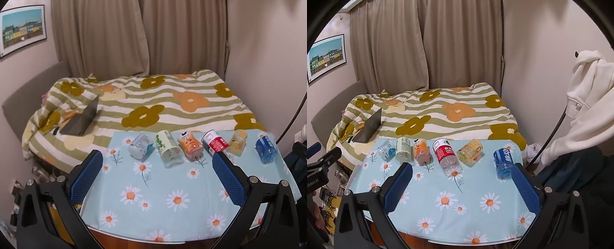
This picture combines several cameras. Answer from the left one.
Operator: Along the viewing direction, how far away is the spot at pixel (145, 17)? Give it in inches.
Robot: 41.5in
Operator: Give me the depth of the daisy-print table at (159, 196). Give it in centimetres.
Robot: 33.4cm
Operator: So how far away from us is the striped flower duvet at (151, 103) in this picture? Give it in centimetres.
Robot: 101.4cm
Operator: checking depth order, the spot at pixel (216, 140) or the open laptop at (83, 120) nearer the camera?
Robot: the spot at pixel (216, 140)
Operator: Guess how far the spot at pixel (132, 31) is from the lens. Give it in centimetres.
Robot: 116.6cm
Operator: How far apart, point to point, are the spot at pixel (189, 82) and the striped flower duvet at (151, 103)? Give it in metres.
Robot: 0.535m
